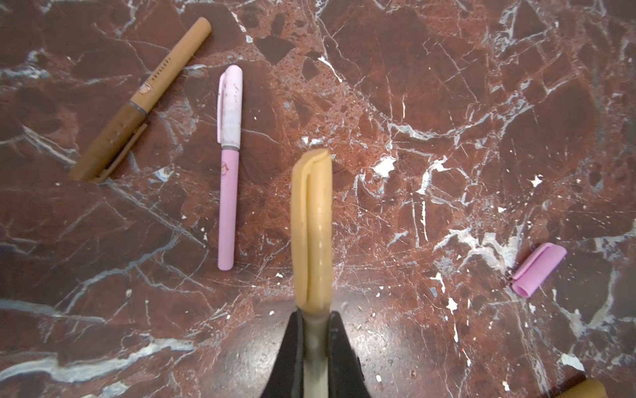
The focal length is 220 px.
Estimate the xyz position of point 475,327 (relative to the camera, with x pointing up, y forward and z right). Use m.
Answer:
(-0.105, 0.193, 0.137)

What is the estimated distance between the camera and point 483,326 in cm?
19.4

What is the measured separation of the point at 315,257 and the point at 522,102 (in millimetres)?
273

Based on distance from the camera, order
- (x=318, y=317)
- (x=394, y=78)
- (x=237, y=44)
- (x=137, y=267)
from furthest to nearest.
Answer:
(x=394, y=78) > (x=237, y=44) > (x=137, y=267) > (x=318, y=317)

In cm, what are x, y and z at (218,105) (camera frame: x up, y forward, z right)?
(6.7, 17.3, -7.7)

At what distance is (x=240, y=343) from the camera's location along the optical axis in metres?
0.16

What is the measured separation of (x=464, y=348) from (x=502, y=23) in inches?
11.62

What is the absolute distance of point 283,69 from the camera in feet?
0.61

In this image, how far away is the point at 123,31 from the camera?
167 mm

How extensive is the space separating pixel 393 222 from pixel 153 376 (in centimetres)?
20.3

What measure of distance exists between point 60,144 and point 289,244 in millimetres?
172

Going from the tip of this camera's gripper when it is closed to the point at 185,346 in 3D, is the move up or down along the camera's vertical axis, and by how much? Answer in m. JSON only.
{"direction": "down", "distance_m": 0.046}

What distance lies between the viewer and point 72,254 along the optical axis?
150mm

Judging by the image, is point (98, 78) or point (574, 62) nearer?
point (98, 78)

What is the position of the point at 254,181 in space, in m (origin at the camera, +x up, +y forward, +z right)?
(0.012, 0.173, -0.048)

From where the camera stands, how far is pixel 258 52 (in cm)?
18.2

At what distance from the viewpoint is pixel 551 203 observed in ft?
0.71

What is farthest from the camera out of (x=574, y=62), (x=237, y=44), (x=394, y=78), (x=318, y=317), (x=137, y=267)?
(x=574, y=62)

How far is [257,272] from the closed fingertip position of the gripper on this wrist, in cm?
8.6

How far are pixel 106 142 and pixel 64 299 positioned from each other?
101 millimetres

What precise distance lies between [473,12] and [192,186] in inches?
11.94

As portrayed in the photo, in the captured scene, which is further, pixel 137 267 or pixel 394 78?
pixel 394 78

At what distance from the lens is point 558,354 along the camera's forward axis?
20.4cm

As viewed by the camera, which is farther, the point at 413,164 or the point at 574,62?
the point at 574,62

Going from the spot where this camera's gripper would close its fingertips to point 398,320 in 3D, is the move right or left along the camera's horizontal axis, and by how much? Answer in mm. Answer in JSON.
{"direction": "right", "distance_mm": 68}

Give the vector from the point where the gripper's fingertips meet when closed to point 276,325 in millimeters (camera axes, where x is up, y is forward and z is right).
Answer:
(-38, 73, -30)

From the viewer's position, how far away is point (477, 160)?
0.21 metres
